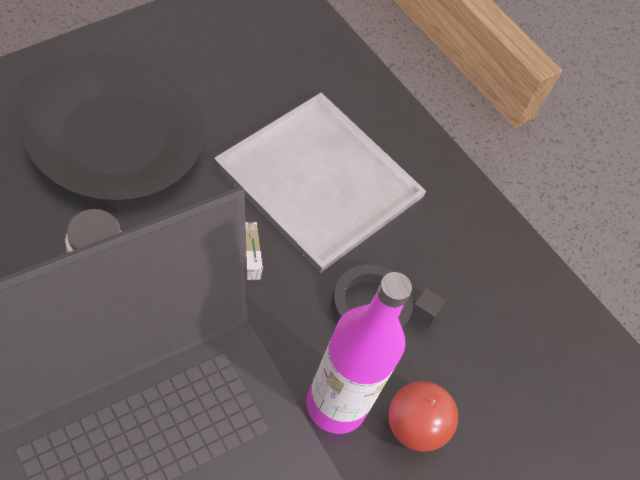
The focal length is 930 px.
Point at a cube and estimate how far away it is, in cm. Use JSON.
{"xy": [427, 307], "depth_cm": 119.9}
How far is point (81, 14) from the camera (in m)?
2.505
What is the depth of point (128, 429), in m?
1.064
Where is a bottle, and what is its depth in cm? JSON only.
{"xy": [359, 358], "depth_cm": 95.7}
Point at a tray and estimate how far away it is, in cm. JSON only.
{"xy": [319, 180], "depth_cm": 131.1}
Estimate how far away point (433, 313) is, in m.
1.196
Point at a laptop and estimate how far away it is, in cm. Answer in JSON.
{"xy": [147, 362], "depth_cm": 110.3}
